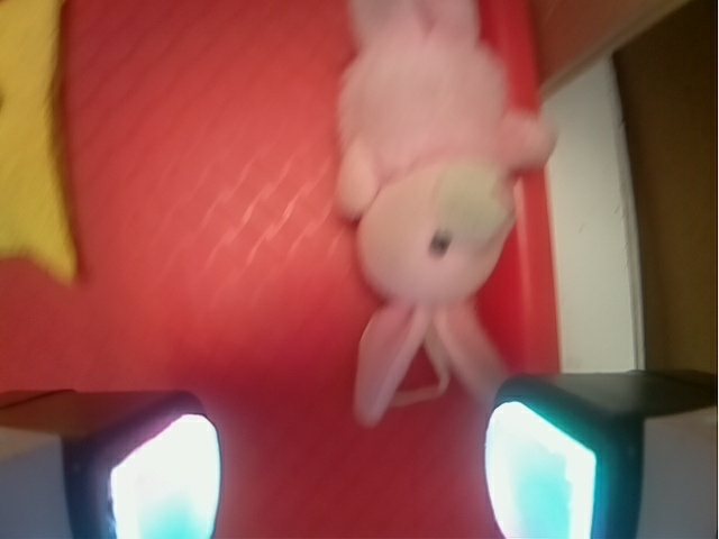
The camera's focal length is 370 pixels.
Give the depth of the pink bunny at 434,185 relative to the camera. (Unit: centimeters) Leave out the unit.
7.8
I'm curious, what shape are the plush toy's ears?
The ears are long and narrow.
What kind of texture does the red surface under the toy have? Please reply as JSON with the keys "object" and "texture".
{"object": "red surface", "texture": "repeating raised diagonal pattern"}
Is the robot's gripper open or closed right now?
It is open.
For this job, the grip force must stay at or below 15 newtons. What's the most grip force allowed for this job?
15 newtons
what depth is the point at 247,49 at
(Unit: centimeters) Leave out the unit.
10.4
The point at 630,23 is how far from the camera? (Unit: centimeters) Leave out the unit.
7.1
